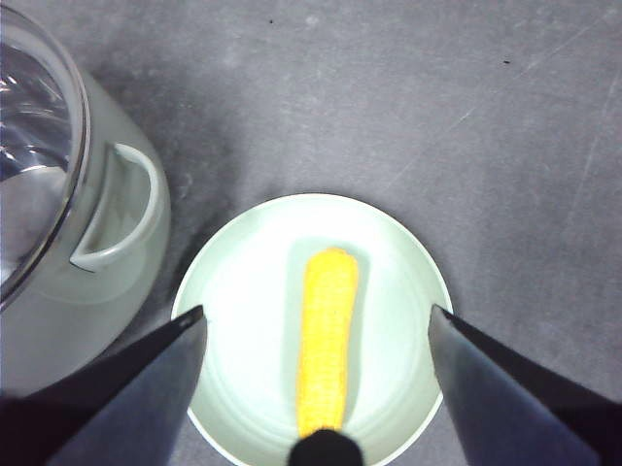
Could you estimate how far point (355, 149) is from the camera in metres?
0.38

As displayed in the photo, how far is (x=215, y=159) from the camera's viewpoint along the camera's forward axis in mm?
382

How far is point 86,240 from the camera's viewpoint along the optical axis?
0.763 ft

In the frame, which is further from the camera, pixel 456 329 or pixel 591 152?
pixel 591 152

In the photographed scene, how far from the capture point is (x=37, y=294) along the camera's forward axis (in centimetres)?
22.1

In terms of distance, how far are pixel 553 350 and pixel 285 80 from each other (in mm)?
315

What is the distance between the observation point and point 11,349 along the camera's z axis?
23.1 cm

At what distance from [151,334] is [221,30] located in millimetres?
395

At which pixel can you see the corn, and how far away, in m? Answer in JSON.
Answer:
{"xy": [327, 349], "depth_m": 0.287}

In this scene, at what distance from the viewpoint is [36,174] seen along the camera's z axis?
1.193ft

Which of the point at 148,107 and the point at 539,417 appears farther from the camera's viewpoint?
the point at 148,107

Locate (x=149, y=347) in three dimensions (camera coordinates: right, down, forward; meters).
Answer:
(-0.038, 0.026, 0.100)

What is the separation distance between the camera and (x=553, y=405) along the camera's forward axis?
7.9cm

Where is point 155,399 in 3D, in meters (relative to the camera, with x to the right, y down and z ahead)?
(-0.036, 0.037, 0.097)

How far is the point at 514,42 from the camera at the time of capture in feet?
1.33

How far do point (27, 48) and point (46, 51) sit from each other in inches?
0.92

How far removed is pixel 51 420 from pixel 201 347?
56 mm

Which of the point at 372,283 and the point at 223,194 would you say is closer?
the point at 372,283
